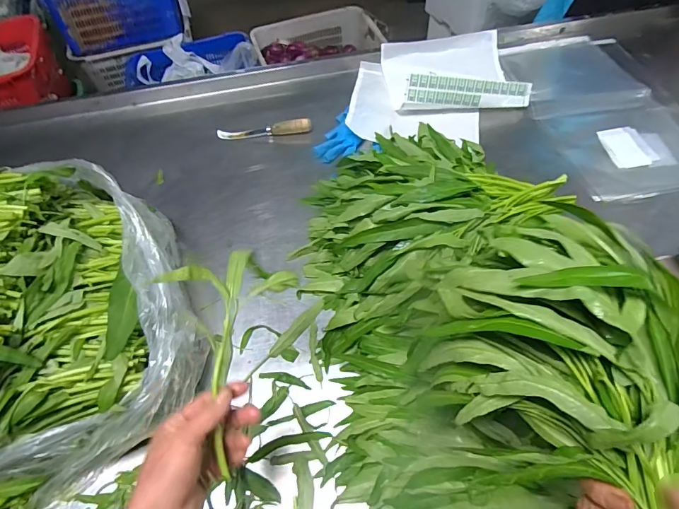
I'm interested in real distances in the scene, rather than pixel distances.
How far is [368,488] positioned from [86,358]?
1.215 ft

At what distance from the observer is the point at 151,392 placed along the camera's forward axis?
46.9 cm

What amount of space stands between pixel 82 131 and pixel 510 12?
1.603 m

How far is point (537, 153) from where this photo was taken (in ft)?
2.623

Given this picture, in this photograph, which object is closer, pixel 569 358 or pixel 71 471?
pixel 569 358

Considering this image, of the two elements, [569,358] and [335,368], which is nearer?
[569,358]

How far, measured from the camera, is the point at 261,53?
1.878 meters

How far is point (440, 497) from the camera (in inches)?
17.68

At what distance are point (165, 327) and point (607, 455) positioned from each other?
1.483 ft

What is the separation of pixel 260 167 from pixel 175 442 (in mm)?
571

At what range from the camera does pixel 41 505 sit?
1.627ft

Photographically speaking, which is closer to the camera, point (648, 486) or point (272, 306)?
point (648, 486)

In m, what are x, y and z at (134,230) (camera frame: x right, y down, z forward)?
(-0.269, -0.031, 0.530)

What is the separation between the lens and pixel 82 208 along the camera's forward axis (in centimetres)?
61.5

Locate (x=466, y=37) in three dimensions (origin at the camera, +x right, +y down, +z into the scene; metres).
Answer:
(0.292, -0.500, 0.931)

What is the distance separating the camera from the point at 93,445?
0.475 meters

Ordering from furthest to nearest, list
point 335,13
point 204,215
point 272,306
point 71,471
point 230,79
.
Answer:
point 335,13 → point 230,79 → point 204,215 → point 272,306 → point 71,471

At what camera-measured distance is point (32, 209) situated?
548mm

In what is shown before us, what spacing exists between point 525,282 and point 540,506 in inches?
11.03

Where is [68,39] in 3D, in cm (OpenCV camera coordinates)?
(-119.7, -95.0, 179.2)

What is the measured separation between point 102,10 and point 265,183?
1.624m

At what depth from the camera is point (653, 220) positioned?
0.707 metres

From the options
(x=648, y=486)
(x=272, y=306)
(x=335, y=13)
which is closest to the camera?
(x=648, y=486)
